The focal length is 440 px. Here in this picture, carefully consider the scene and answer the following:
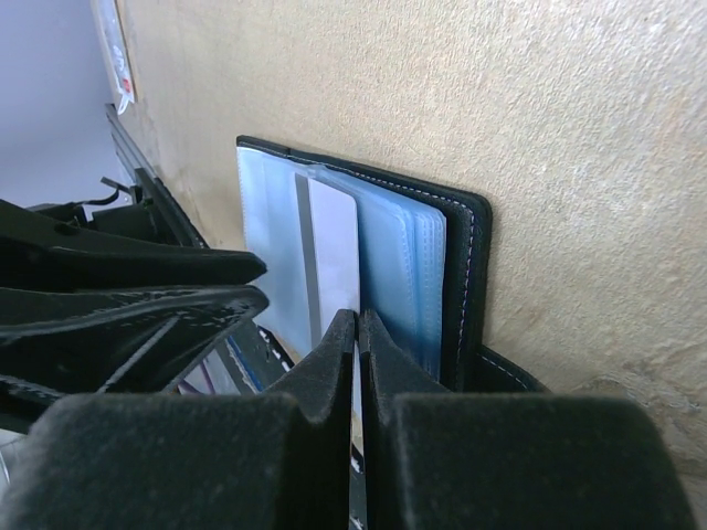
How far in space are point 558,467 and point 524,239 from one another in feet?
0.246

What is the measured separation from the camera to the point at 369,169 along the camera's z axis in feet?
0.452

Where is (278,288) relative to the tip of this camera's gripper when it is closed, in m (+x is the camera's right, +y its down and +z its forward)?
(-0.040, -0.007, 0.070)

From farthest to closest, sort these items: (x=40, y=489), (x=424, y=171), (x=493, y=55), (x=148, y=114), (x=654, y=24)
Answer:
(x=148, y=114) → (x=424, y=171) → (x=493, y=55) → (x=654, y=24) → (x=40, y=489)

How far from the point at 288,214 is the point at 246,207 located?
48 millimetres

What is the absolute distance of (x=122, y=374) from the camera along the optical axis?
17.8cm

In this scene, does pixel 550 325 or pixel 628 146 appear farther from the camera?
pixel 550 325

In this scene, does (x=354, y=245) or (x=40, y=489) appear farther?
(x=354, y=245)

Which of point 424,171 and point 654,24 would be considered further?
point 424,171

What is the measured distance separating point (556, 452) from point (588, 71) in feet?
0.237

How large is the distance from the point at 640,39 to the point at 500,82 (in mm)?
28

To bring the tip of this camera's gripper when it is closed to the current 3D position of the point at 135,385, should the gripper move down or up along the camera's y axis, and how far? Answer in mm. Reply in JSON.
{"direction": "down", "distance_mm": 33}

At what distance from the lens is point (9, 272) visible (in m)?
0.167

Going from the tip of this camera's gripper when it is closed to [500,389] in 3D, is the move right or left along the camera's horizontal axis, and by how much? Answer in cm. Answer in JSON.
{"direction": "right", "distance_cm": 3.8}

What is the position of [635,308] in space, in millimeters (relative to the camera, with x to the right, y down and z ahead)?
(53, 7, 82)

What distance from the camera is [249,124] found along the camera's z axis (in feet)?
0.704

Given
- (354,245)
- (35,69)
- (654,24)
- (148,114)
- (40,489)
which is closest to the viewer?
(40,489)

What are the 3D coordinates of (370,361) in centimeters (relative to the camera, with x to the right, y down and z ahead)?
(0.2, 2.0, 9.6)

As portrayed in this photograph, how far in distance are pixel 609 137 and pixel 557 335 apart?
0.044 metres

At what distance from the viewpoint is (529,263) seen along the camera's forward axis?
0.100 m

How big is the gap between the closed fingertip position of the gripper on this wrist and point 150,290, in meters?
0.082

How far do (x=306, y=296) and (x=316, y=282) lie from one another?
1.7 centimetres

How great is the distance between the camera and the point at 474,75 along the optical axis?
0.320ft

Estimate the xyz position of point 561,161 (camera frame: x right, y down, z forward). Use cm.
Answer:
(4.0, -2.2, 8.6)

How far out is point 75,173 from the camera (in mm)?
655

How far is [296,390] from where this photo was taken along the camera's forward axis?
79 millimetres

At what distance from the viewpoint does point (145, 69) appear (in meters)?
0.376
